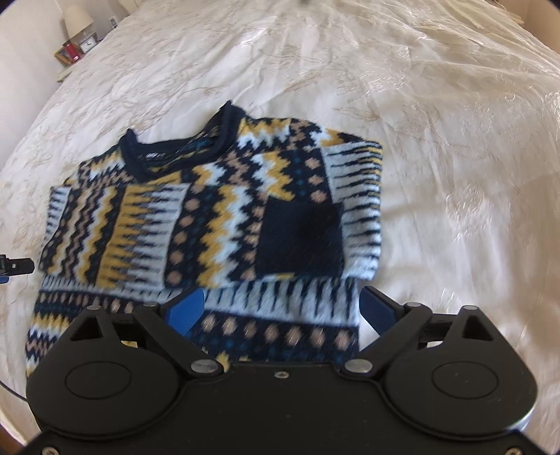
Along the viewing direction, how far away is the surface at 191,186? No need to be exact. Its depth is about 9 inches.
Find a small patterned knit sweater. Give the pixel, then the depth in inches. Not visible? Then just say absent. 210,224, 9 inches
